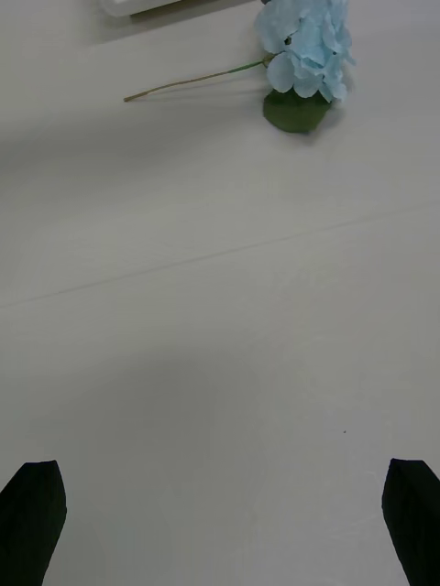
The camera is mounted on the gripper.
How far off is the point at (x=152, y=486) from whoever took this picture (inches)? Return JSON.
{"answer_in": 12.5}

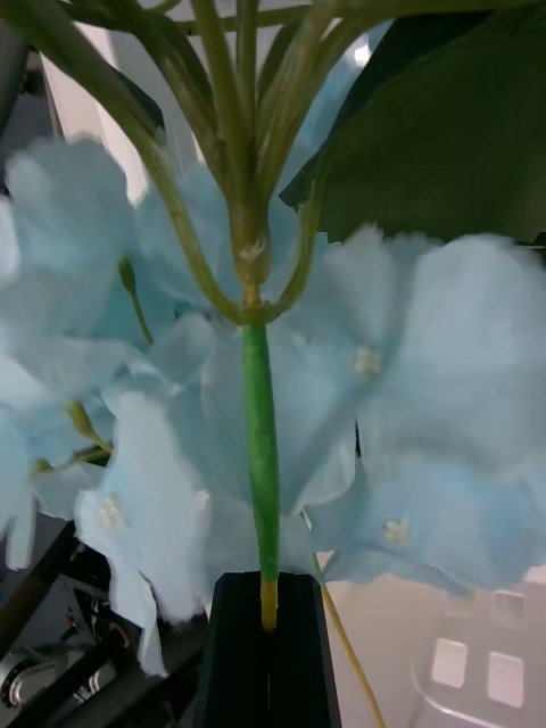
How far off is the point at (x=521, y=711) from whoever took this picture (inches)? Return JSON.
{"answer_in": 7.8}

